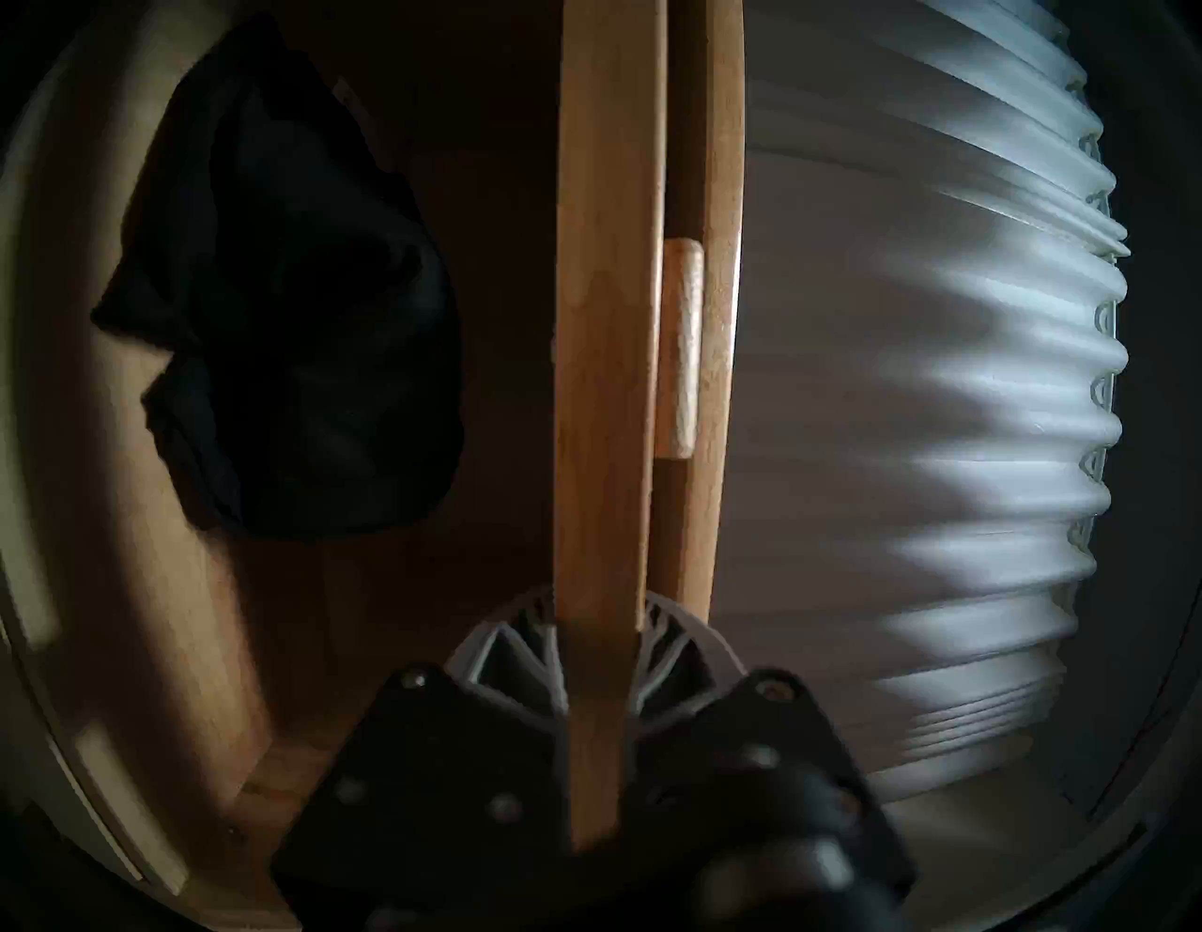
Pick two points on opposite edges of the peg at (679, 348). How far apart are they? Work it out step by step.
True span ≈ 6.0 cm
Edges: (674, 460), (685, 238)
Span in pixels = √((685 - 674)² + (460 - 238)²) = 222 px
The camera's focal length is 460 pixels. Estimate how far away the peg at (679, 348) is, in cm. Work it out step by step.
Depth = focal length × true span / span in pixels = 460 × 6.0 / 222 = 12.4 cm
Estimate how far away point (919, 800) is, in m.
1.39
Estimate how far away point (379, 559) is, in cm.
33.8
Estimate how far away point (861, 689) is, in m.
1.24
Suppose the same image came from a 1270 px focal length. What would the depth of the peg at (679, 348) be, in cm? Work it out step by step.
Depth = focal length × true span / span in pixels = 1270 × 6.0 / 222 = 34.3 cm
